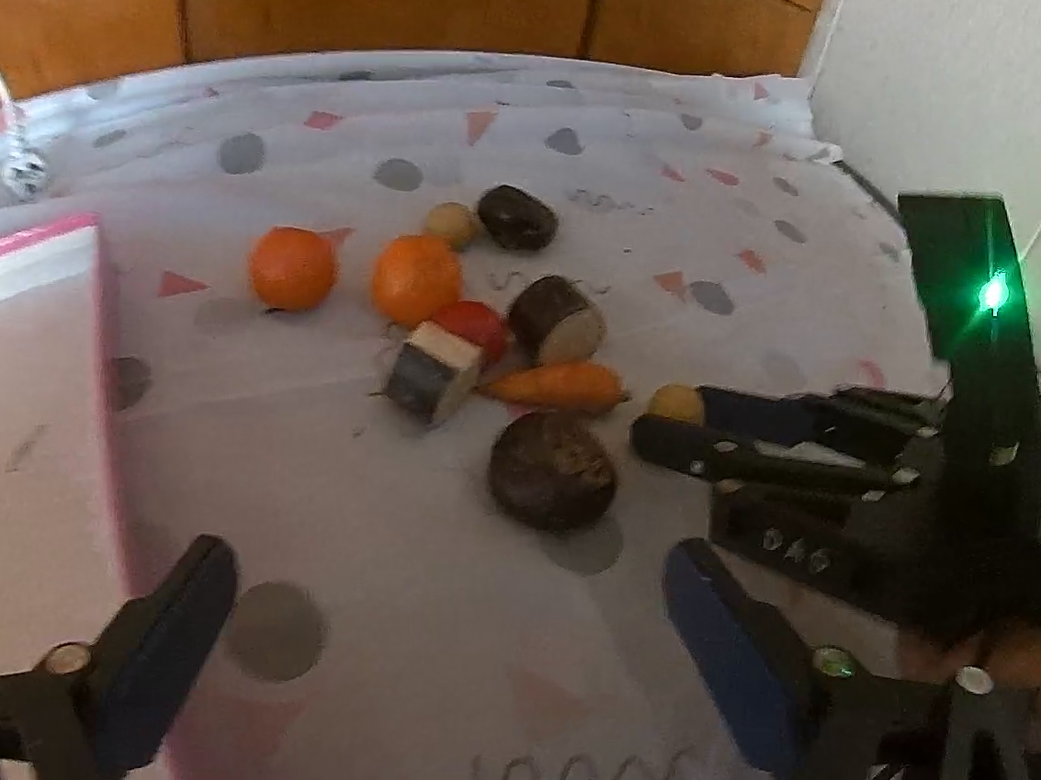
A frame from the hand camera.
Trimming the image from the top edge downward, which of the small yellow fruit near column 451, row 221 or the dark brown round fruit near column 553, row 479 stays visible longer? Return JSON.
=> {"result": "the dark brown round fruit"}
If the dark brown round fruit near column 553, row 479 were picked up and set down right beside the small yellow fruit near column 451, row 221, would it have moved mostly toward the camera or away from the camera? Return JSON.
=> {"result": "away from the camera"}
